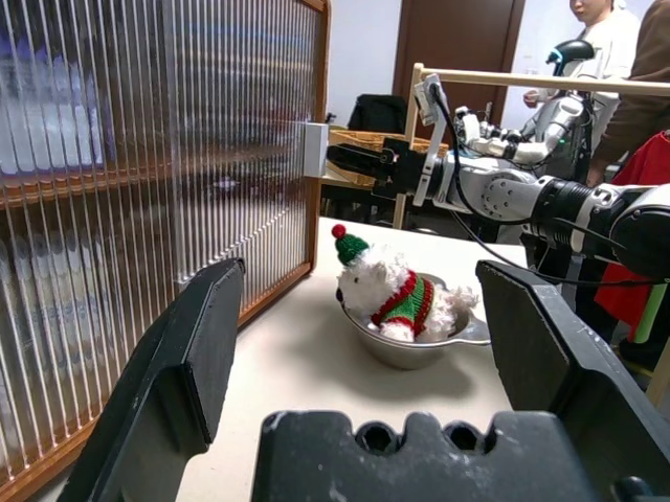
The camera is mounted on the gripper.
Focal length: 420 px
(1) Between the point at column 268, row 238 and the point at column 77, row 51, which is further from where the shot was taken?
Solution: point at column 268, row 238
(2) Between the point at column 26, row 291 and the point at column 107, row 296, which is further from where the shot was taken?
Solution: point at column 107, row 296
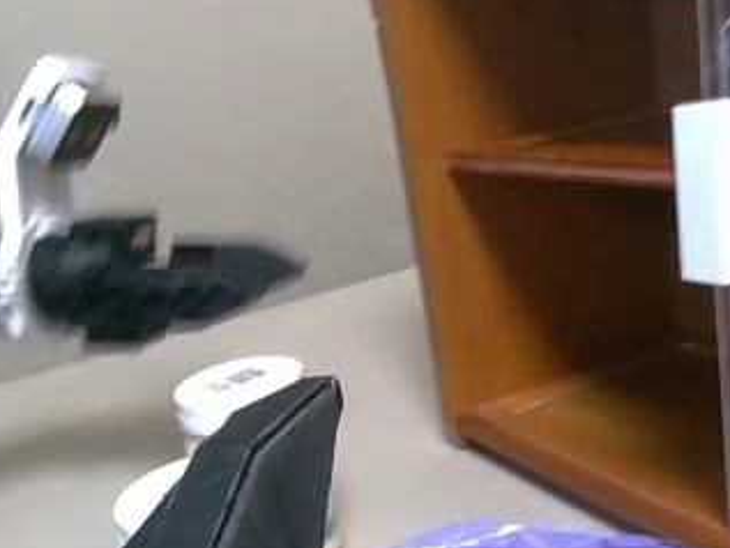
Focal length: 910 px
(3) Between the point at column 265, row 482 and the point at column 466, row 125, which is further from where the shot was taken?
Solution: point at column 466, row 125
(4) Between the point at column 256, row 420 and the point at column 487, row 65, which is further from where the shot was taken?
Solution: point at column 487, row 65
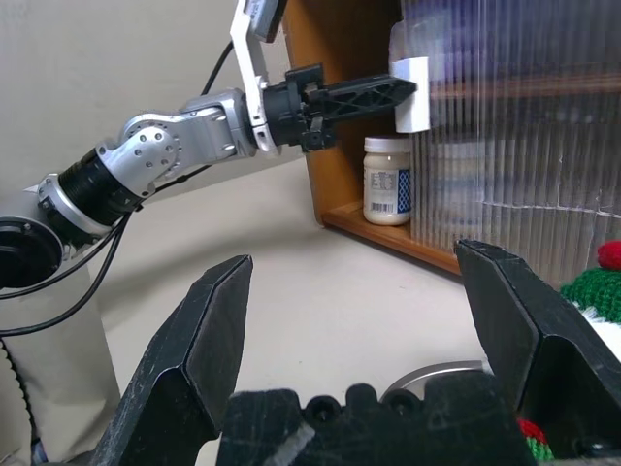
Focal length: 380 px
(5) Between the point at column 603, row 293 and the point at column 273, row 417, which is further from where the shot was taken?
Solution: point at column 603, row 293
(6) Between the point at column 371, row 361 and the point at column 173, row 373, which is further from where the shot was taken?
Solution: point at column 371, row 361
